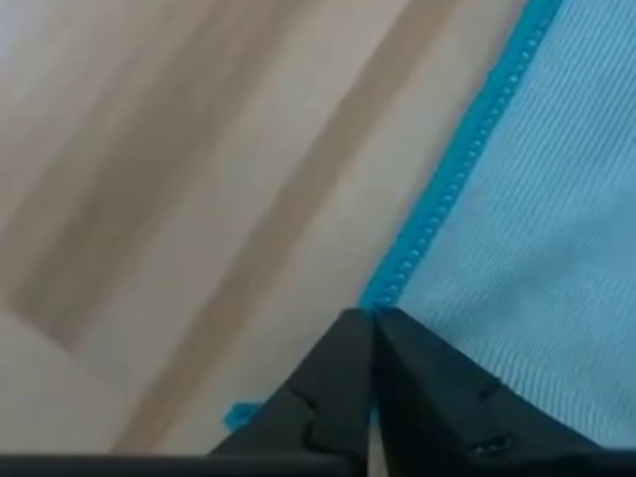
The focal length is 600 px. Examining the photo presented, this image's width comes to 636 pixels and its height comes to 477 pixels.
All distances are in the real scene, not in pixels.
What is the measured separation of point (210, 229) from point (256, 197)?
11mm

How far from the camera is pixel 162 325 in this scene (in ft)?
0.370

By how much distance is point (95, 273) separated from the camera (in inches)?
4.52

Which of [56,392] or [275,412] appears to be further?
[56,392]

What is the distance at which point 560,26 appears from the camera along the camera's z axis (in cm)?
11.8

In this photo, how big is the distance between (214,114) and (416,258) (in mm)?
49

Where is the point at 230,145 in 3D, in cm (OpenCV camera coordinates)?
(-1.7, -1.8, 11.8)

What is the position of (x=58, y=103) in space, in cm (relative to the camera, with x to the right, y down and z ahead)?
(-5.3, -2.8, 12.0)

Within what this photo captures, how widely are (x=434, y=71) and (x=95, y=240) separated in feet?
0.243

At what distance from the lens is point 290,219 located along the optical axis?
0.115 meters

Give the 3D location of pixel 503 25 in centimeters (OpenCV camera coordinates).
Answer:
(3.7, -4.2, 11.9)

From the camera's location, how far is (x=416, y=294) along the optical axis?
0.112 metres

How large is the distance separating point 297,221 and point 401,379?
0.042 m

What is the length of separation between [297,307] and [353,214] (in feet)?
0.067

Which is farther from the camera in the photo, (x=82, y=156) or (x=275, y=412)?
(x=82, y=156)

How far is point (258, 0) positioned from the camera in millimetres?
122

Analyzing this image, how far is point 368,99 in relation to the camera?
11.8 centimetres

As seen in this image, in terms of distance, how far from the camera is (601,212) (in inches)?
4.42

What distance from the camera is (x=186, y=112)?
119 mm

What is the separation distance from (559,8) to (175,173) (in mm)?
83
